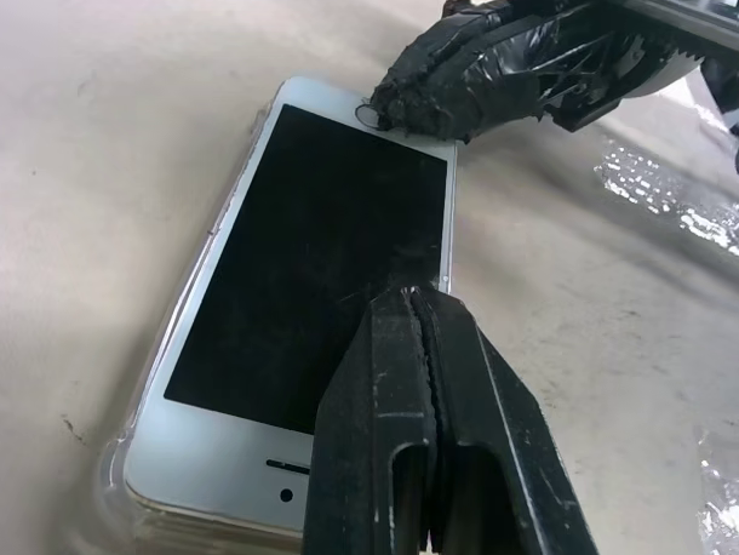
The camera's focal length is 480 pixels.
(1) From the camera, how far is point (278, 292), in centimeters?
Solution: ~10.4 cm.
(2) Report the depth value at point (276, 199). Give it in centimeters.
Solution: ~11.9 cm.
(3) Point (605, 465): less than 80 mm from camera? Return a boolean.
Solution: False
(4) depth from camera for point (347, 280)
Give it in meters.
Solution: ~0.109 m.
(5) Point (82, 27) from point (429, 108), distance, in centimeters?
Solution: ~11.1 cm.
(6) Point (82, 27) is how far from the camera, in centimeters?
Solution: ~14.7 cm.
